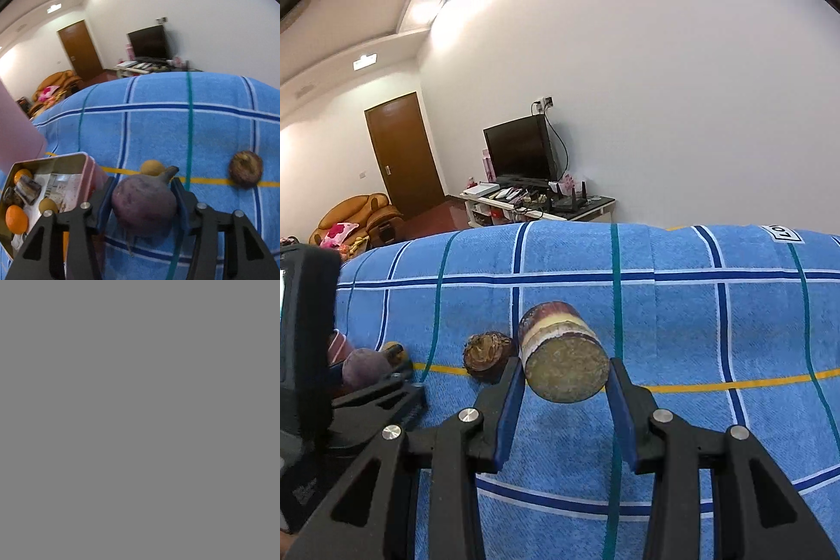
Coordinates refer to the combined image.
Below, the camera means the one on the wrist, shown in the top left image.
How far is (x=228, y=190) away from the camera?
101 mm

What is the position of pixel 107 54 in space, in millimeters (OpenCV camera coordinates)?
(-901, -2343, 2950)

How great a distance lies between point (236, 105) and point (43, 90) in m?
3.876

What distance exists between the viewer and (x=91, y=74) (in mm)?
3656

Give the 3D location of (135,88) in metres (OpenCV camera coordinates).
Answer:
(-0.007, -0.069, 0.169)

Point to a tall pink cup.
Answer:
(3, 125)

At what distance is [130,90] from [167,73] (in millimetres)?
55

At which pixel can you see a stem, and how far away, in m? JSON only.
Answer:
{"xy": [169, 173], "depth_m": 0.101}

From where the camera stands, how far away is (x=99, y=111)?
182 millimetres

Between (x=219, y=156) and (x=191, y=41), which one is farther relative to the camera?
(x=191, y=41)

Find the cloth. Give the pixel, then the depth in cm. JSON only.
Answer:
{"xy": [191, 129], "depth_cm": 13.6}

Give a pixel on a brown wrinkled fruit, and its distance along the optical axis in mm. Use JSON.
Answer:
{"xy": [246, 172], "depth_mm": 88}

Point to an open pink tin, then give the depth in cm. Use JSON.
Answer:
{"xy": [76, 159], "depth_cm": 13.1}

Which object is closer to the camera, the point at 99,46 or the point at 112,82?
the point at 112,82

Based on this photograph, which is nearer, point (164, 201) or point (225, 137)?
point (164, 201)

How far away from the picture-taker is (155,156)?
14.6cm

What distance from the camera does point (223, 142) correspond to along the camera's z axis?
122mm

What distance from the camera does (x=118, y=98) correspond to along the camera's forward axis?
0.174 m

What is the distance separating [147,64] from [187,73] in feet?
5.476

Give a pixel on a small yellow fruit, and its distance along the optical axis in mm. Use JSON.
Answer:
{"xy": [152, 168], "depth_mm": 124}

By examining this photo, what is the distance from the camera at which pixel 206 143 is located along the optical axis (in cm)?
12.9

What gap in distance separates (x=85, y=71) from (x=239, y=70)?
4.051m

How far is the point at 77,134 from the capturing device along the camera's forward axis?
0.631 ft
